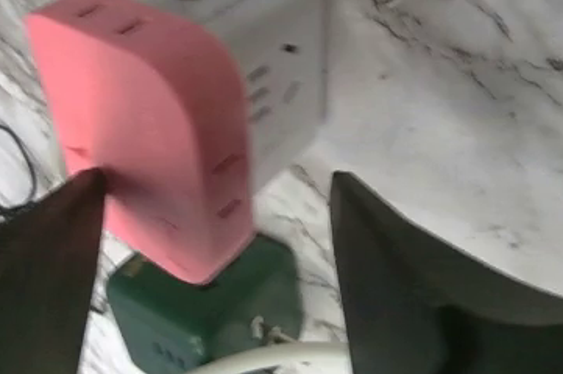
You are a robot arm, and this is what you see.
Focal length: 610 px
Q: If this picture were projected onto a translucent screen, which side would the pink adapter be on for someone watching from behind it: left or right? Answer in JSON.
A: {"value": "right"}
Q: Sorting the image centre and the pink socket block seen at (141, 84) by x ascending, which comes first, the centre or the object? Answer in JSON.
A: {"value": "the object"}
